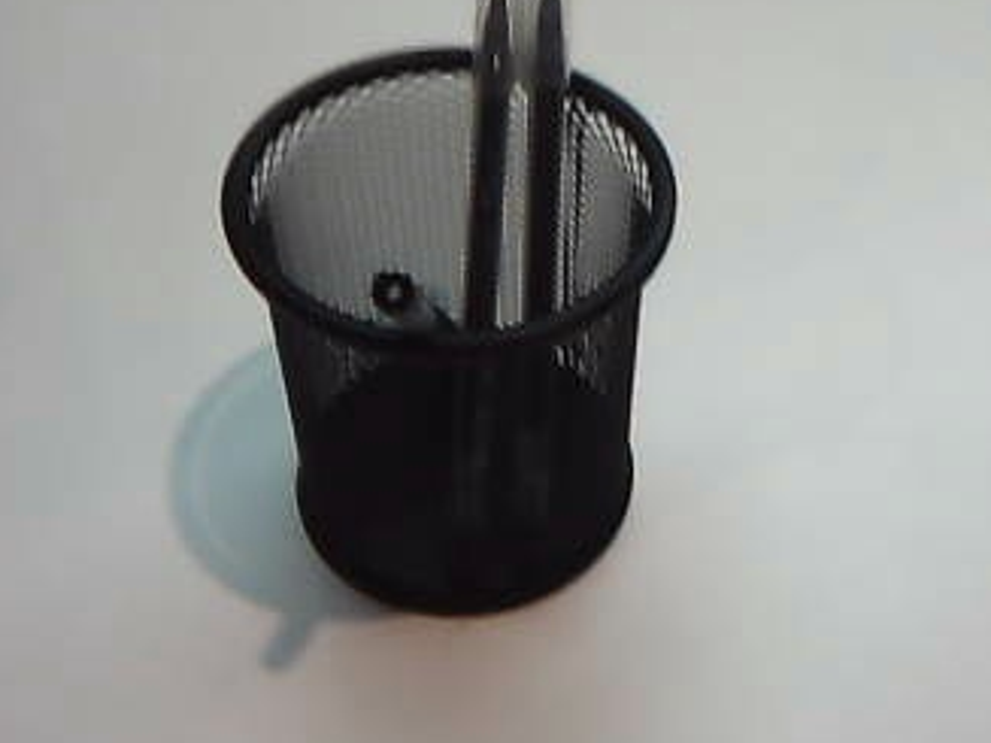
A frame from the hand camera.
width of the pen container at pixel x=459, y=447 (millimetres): 77
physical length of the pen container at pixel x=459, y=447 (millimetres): 125
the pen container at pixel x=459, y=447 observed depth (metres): 0.281
